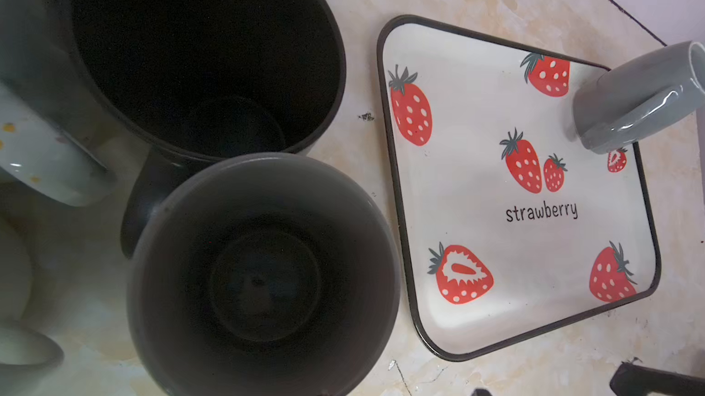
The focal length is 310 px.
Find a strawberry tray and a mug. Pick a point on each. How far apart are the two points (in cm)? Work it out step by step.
Strawberry tray: at (529, 232), depth: about 30.4 cm
Mug: at (642, 96), depth: about 30.2 cm
Gap across the image: about 16.7 cm
Depth gap = 30.4 - 30.2 = 0.2 cm
Distance = sqrt(gap across the image^2 + depth gap^2) = sqrt(16.7^2 + 0.2^2) = 16.7 cm
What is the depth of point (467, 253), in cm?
26.8
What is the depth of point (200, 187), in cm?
9.0
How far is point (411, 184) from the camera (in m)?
0.250
